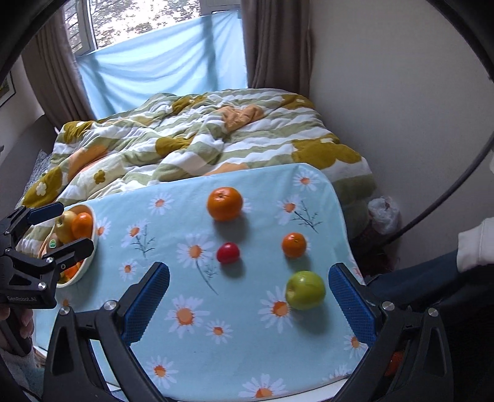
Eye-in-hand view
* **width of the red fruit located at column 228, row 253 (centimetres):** 3.5
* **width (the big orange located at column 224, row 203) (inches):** 2.3
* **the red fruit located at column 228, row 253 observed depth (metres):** 0.261
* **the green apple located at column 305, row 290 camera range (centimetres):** 20.4
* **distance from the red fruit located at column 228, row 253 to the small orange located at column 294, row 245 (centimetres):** 9.3
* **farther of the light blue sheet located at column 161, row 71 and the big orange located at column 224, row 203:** light blue sheet
